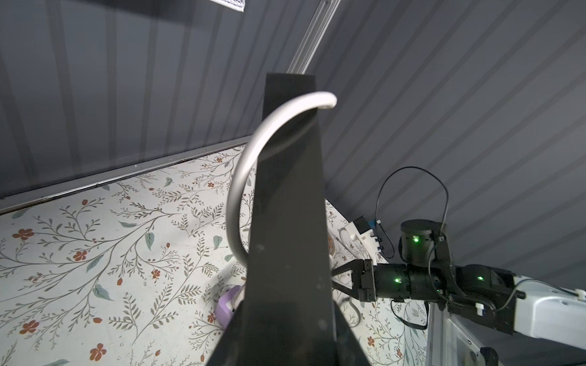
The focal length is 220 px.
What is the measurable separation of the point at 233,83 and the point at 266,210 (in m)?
0.53

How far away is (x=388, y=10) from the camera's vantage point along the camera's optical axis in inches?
21.03

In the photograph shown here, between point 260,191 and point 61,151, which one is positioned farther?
point 61,151

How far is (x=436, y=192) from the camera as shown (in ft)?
1.94

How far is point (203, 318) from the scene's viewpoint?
1.141ft

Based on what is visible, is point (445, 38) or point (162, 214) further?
point (445, 38)

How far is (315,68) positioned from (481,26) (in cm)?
37.3

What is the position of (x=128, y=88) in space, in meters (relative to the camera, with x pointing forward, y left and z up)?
(0.365, 0.278, 0.149)

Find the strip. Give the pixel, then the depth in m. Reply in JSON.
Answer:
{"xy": [235, 193], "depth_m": 0.097}

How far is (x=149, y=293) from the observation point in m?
0.33

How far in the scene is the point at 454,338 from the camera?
1.994ft

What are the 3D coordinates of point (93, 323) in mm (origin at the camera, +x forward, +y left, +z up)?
(281, 265, -175)

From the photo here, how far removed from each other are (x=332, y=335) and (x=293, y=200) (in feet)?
0.15

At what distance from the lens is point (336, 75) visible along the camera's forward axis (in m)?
0.64

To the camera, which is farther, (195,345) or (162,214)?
(162,214)

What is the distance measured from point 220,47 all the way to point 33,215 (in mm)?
409

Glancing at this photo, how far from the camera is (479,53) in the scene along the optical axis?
47.6 cm

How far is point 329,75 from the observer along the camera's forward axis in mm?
649
